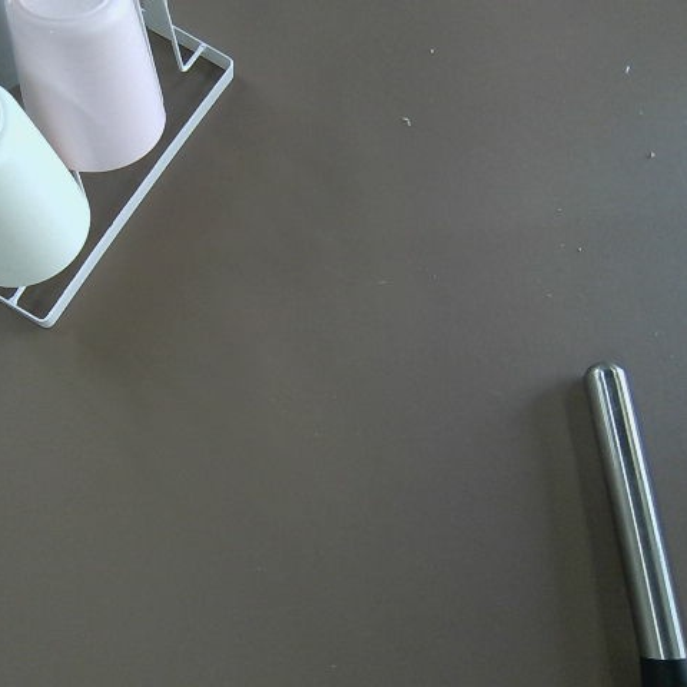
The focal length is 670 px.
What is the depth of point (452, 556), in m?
0.40
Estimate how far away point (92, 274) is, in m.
0.44
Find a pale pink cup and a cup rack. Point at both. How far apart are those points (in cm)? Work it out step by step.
Pale pink cup: pixel (83, 57), depth ≈ 30.9 cm
Cup rack: pixel (195, 72), depth ≈ 48.1 cm
Gap in the image plane ≈ 7.5 cm
Depth gap = 48.1 − 30.9 = 17.2 cm
Total distance = √(gap in the image plane² + depth gap²) = √(7.5² + 17.2²) = 18.8 cm
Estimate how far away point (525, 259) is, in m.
0.45
